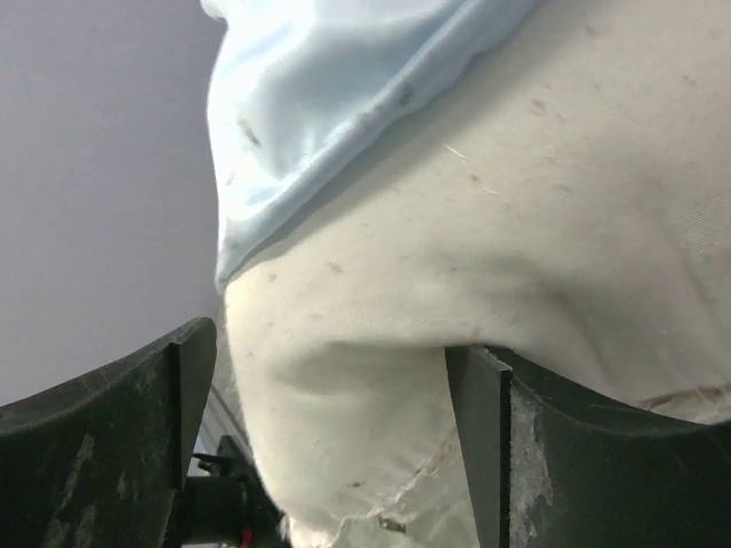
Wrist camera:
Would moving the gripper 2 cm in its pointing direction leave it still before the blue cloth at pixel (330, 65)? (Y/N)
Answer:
Y
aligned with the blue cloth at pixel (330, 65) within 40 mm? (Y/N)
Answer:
N
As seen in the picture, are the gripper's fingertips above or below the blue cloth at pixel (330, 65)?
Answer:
below
